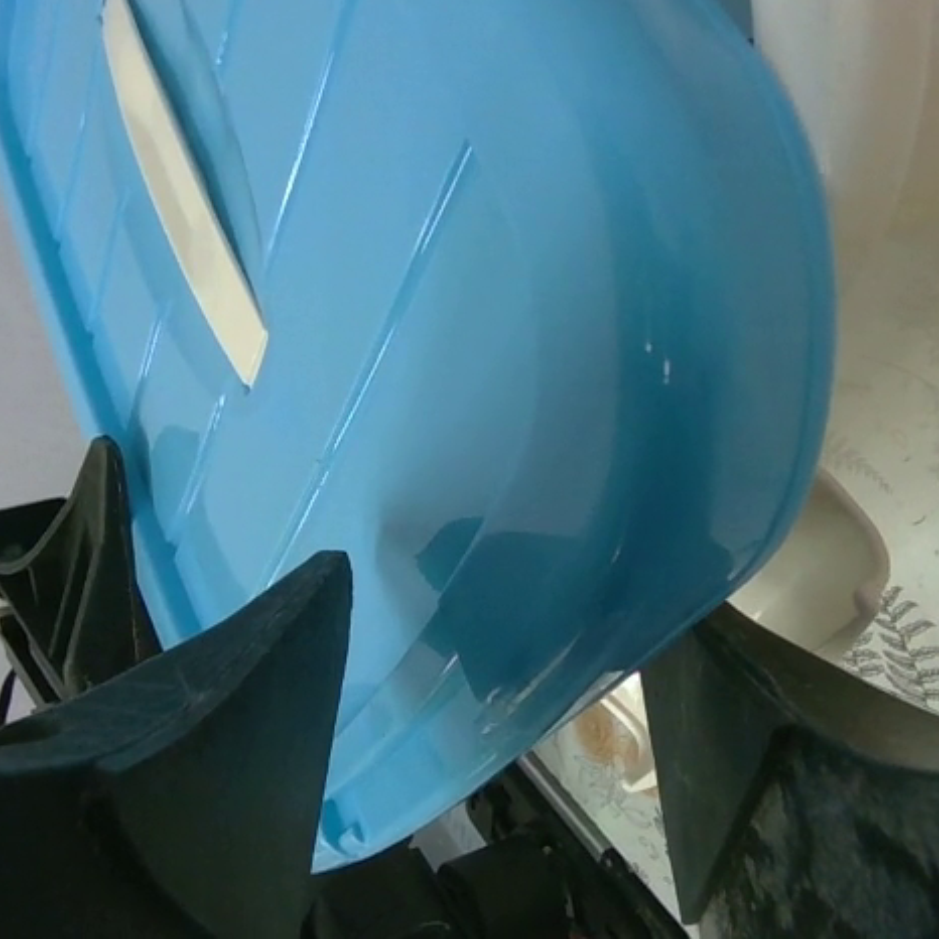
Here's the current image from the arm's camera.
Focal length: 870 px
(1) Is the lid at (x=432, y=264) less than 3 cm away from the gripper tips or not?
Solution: No.
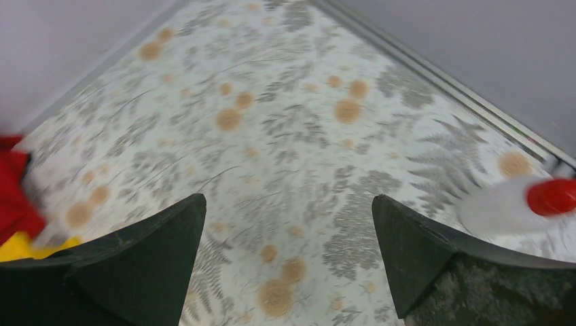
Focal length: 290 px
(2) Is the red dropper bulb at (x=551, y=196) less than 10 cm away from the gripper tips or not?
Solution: No.
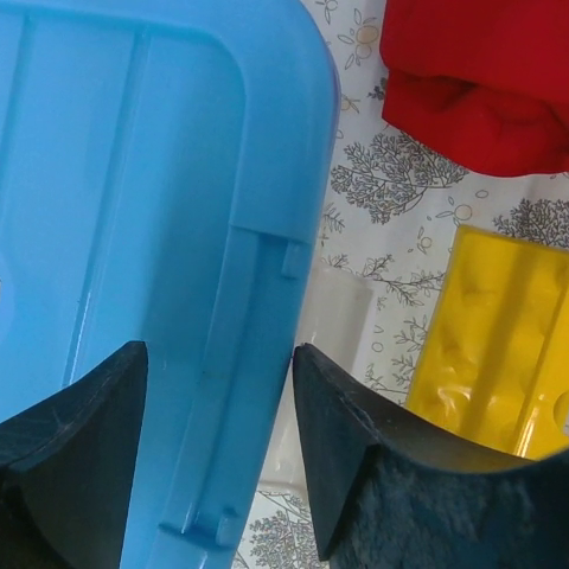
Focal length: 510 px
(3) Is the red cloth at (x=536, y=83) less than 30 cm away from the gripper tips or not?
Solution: Yes.
